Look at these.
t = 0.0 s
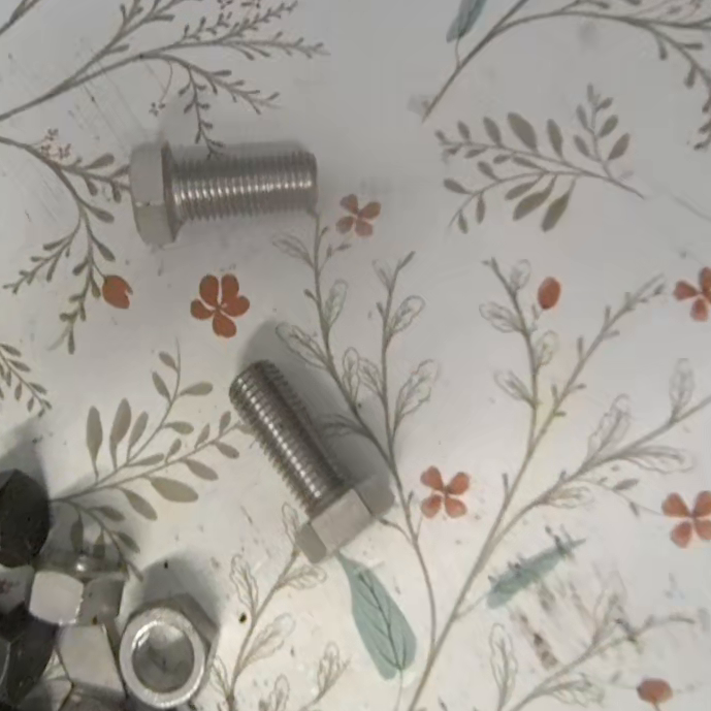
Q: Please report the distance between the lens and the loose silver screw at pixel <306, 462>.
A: 7.0 in
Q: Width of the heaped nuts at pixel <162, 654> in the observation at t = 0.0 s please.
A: 0.9 in
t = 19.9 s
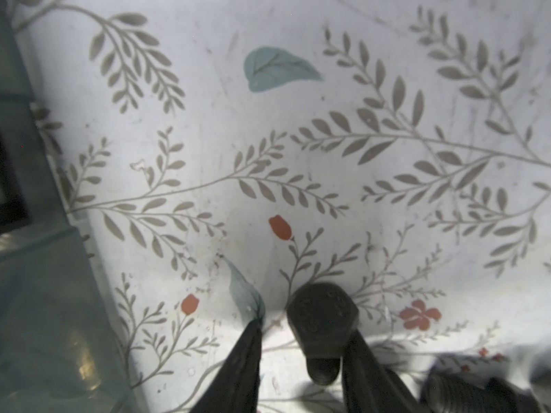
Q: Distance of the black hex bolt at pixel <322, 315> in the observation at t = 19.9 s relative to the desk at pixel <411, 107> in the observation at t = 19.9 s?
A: 2.8 in
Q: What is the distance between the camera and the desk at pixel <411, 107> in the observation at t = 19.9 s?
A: 2.8 in
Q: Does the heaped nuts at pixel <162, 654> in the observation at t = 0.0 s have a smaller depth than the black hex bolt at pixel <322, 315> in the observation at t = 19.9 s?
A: no
